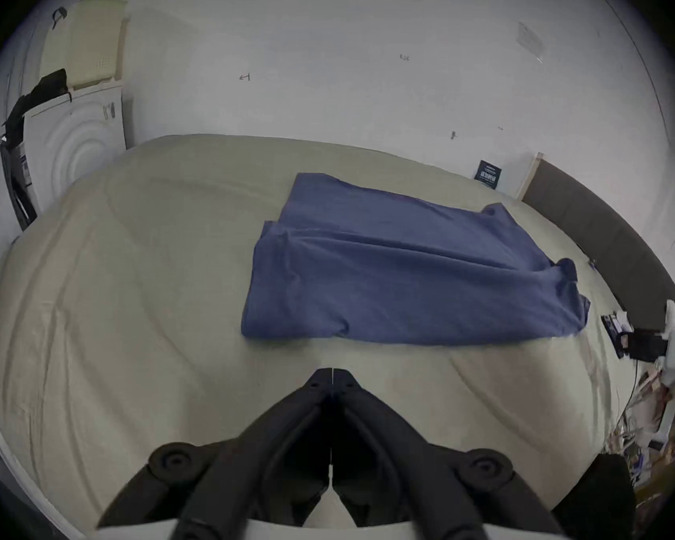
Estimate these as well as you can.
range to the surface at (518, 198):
1.055 meters.
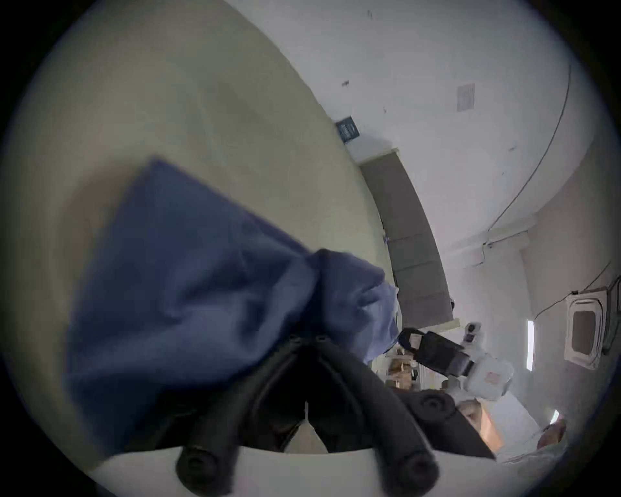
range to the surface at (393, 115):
0.872 meters.
